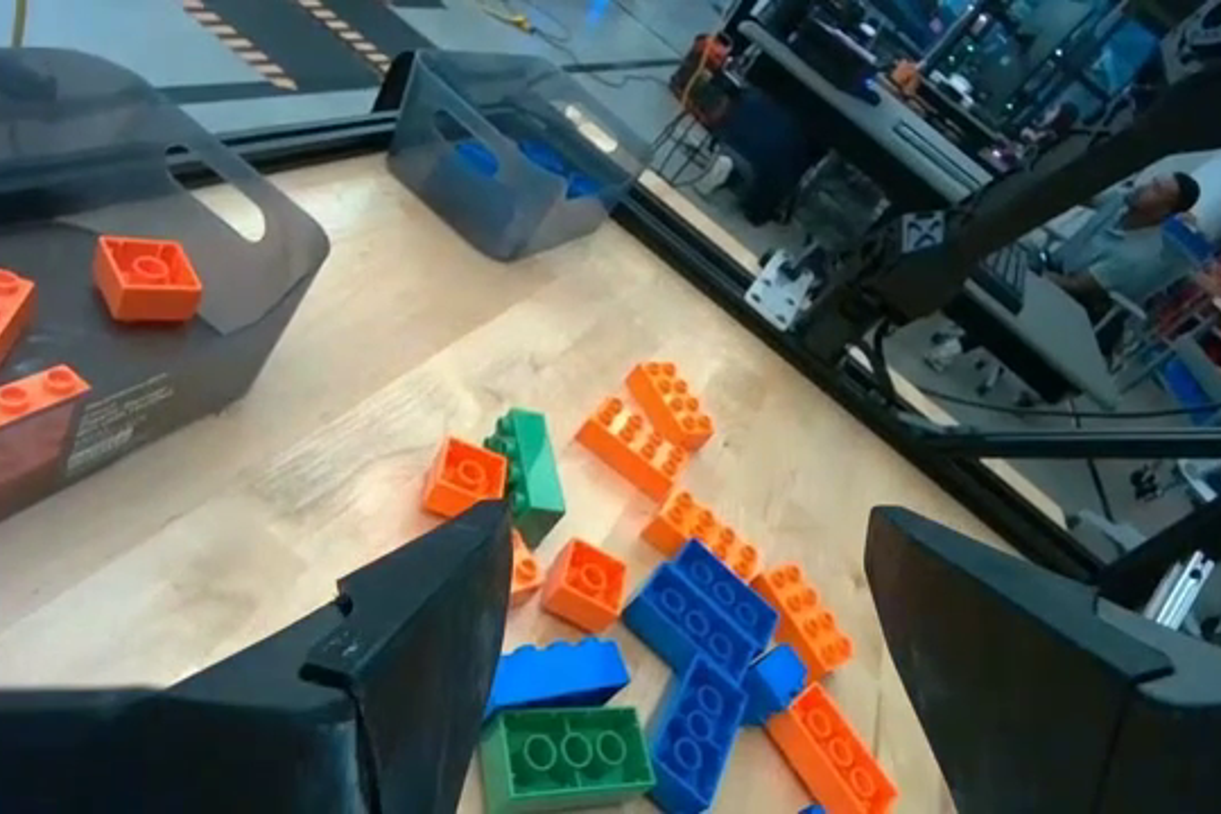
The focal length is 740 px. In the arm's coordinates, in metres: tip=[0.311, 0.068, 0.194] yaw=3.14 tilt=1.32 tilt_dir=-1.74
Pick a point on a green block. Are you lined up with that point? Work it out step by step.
Green block: at (564, 756)
Where the gripper would land if lowered straight down: below the picture
Error right in the picture ≈ 0.071 m
Error up in the picture ≈ 0.065 m
Picture right, in the arm's axes = (cos(yaw), sin(yaw)) = (cos(3.14), sin(3.14)) = (-1.000, 0.002)
Picture up, in the arm's axes = (-sin(yaw), cos(yaw)) = (-0.002, -1.000)
Move = error right × picture right + error up × picture up = 0.071 × (-1.000, 0.002) + 0.065 × (-0.002, -1.000) = (-0.071, -0.065) m
Goal = tip + move = (0.311, 0.068) + (-0.071, -0.065) = (0.240, 0.003) m
Length of the move = √((-0.071)² + (-0.065)²) = 0.096 m
Lined up (within 0.02 m)? 0.096 ≥ 0.02, so no
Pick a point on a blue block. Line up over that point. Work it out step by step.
Blue block: at (564, 674)
Where the gripper would land if lowered straight down: below the picture
Error right in the picture ≈ 0.064 m
Error up in the picture ≈ 0.092 m
Picture right, in the arm's axes = (cos(yaw), sin(yaw)) = (cos(3.14), sin(3.14)) = (-1.000, 0.002)
Picture up, in the arm's axes = (-sin(yaw), cos(yaw)) = (-0.002, -1.000)
Move = error right × picture right + error up × picture up = 0.064 × (-1.000, 0.002) + 0.092 × (-0.002, -1.000) = (-0.064, -0.092) m
Goal = tip + move = (0.311, 0.068) + (-0.064, -0.092) = (0.247, -0.024) m
Length of the move = √((-0.064)² + (-0.092)²) = 0.112 m
Lined up to begin with (within 0.02 m)? 0.112 ≥ 0.02, so no
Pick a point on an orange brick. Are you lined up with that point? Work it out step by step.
Orange brick: at (584, 577)
Where the gripper would land if lowered straight down: below the picture
Error right in the picture ≈ 0.074 m
Error up in the picture ≈ 0.150 m
Picture right, in the arm's axes = (cos(yaw), sin(yaw)) = (cos(3.14), sin(3.14)) = (-1.000, 0.002)
Picture up, in the arm's axes = (-sin(yaw), cos(yaw)) = (-0.002, -1.000)
Move = error right × picture right + error up × picture up = 0.074 × (-1.000, 0.002) + 0.150 × (-0.002, -1.000) = (-0.074, -0.150) m
Goal = tip + move = (0.311, 0.068) + (-0.074, -0.150) = (0.237, -0.082) m
Length of the move = √((-0.074)² + (-0.150)²) = 0.167 m
Lined up (within 0.02 m)? 0.167 ≥ 0.02, so no
